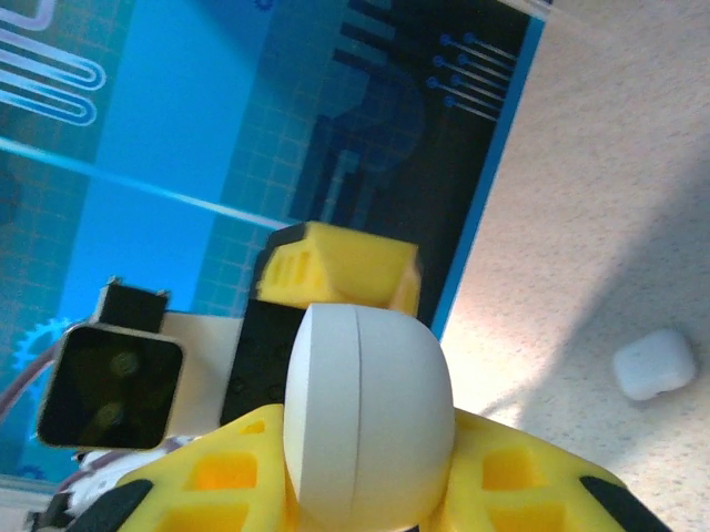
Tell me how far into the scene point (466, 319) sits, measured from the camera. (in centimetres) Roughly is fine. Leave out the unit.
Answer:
66
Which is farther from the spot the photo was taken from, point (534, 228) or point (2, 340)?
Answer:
point (2, 340)
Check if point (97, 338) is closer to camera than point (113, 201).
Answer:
yes
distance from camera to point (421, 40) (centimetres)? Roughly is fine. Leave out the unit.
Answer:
72
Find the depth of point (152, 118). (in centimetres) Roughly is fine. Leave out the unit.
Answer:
66
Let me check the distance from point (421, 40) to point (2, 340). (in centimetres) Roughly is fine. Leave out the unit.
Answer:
82
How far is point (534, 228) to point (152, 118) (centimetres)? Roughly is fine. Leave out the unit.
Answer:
58
